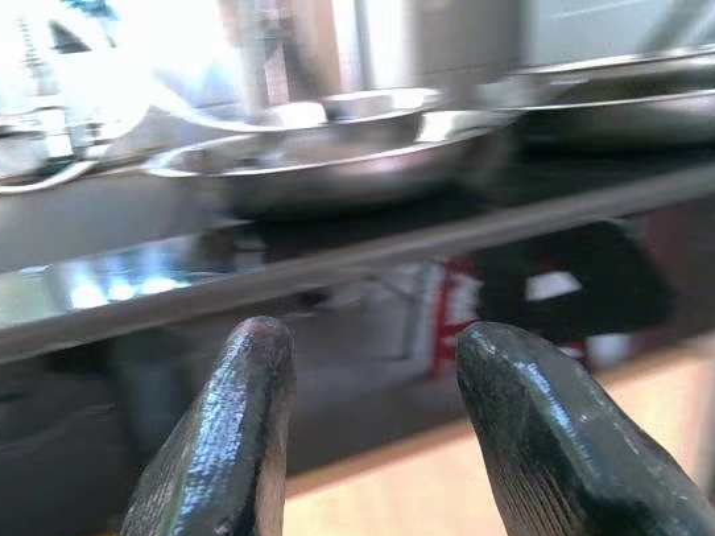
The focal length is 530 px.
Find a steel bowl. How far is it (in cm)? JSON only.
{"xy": [296, 178], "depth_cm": 23.8}
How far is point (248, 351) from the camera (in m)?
0.08
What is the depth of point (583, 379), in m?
0.07
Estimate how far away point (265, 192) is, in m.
0.25
